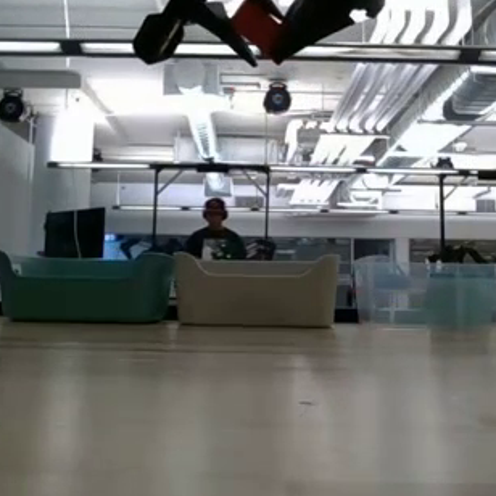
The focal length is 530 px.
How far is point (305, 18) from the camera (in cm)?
47.0
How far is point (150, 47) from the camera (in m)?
0.494
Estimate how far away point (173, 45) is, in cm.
54.4
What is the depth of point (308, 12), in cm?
46.8
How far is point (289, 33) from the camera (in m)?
0.478
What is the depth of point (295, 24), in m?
0.472
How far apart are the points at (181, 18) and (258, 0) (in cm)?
7.3
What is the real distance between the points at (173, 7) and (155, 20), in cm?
2.1
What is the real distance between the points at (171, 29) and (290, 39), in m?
0.118
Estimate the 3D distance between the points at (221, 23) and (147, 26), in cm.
7.0
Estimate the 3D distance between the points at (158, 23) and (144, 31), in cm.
1.7
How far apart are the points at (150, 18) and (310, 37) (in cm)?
14.9
